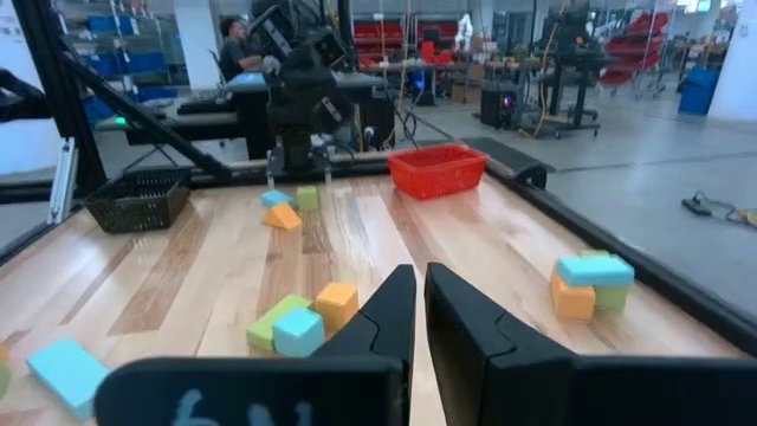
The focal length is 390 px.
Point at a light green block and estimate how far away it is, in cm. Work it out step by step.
Pixel: (261, 329)
Edge pixels: (254, 345), (297, 295)
Apparent span = √((297 − 254)² + (345 − 295)²) = 66 px
Physical span ≈ 6.1 cm
Distance = focal length × physical span / apparent span = 390 × 6.1 / 66 = 36.0 cm
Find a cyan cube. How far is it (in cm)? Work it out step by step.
Pixel: (298, 329)
Edge pixels: (273, 332), (323, 332)
Apparent span = 323 − 273 = 50 px
Physical span ≈ 4.0 cm
Distance = focal length × physical span / apparent span = 390 × 4.0 / 50 = 31.2 cm
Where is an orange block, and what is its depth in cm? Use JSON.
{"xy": [282, 218], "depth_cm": 54.2}
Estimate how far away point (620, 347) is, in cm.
32.4
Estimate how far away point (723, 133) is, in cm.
475.2
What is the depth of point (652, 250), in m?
2.231
